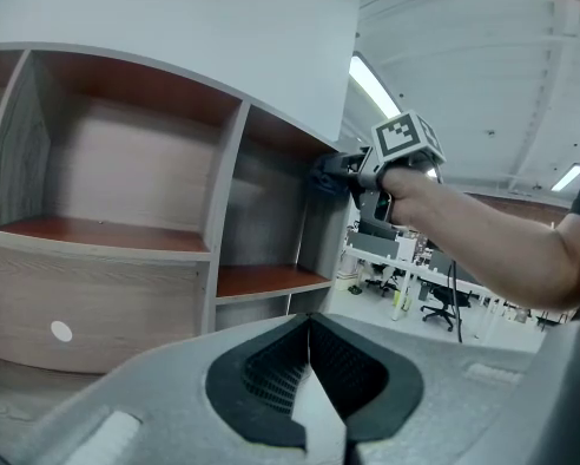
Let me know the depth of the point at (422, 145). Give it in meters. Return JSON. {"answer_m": 0.163}
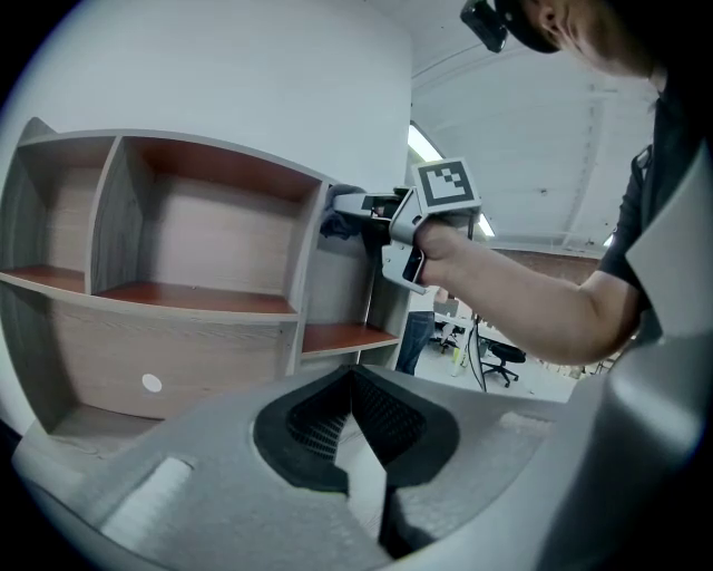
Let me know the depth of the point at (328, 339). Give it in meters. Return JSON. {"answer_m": 0.324}
